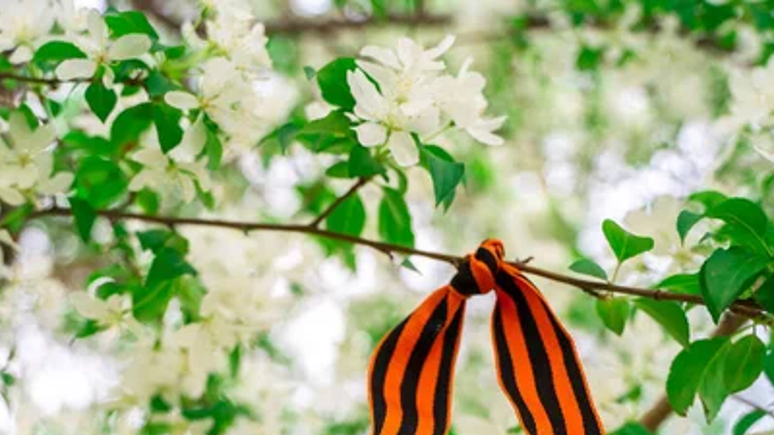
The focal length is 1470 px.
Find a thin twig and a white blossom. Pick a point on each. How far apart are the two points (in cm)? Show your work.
Thin twig: pixel (420, 254), depth ≈ 56.9 cm
White blossom: pixel (416, 99), depth ≈ 57.0 cm
Difference in the image plane ≈ 6.0 cm
Depth difference = 57.0 - 56.9 = 0.1 cm
Distance = √(difference in the image plane² + depth difference²) = √(6.0² + 0.1²) = 6.0 cm
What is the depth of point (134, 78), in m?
0.617
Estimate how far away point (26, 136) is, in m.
0.637
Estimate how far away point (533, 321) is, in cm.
54.7
